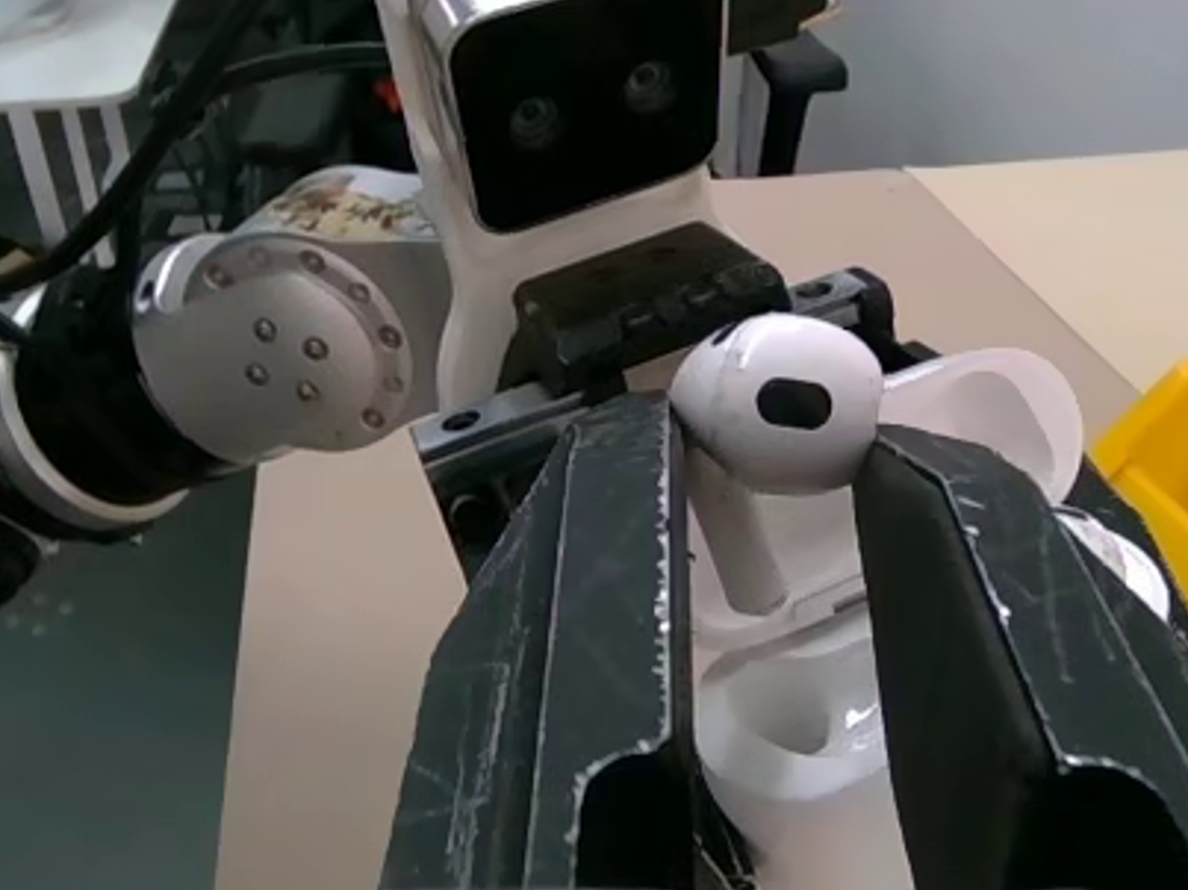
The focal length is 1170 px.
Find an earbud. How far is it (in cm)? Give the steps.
Position in the image: (782, 393)
Endpoints: (692, 357), (869, 445)
Apparent span = sqrt((869 - 692)^2 + (445 - 357)^2) = 198 px
Real span: about 1.7 cm
Distance from the camera = focal length * real span / apparent span = 1170 * 1.7 / 198 = 10.0 cm
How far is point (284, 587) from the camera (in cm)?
40.5
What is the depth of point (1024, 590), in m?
0.069
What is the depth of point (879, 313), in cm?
18.3
